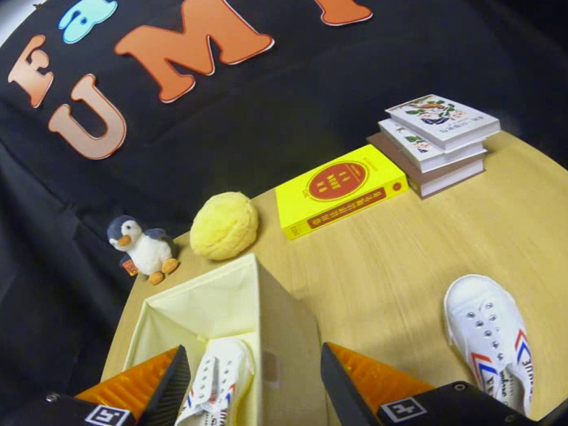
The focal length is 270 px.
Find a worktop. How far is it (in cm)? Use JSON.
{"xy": [396, 264], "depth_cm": 33.9}
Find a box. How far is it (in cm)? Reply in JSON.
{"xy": [290, 377], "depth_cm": 19.6}
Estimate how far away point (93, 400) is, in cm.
7.3
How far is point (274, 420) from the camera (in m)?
0.144
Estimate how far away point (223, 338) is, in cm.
37.4
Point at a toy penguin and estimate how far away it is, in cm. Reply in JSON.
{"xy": [144, 248], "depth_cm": 64.7}
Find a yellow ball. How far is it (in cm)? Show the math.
Location: (223, 225)
Opposite edges: (191, 226), (259, 226)
Apparent size = 259 - 191 = 68 px
True size ≈ 14.0 cm
Distance = focal length * true size / apparent size = 270 * 14.0 / 68 = 55.6 cm
